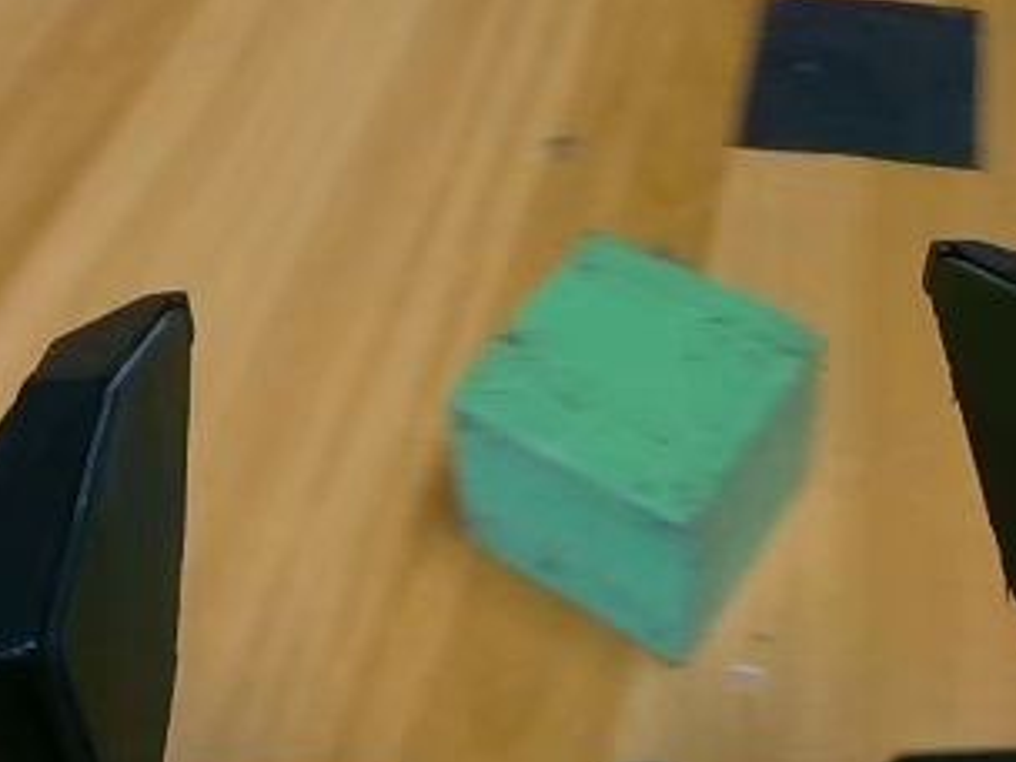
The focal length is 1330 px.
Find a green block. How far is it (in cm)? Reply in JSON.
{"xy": [633, 439], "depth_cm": 18.0}
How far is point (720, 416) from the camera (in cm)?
18.1
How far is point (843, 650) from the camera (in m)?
0.20
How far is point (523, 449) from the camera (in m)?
0.19
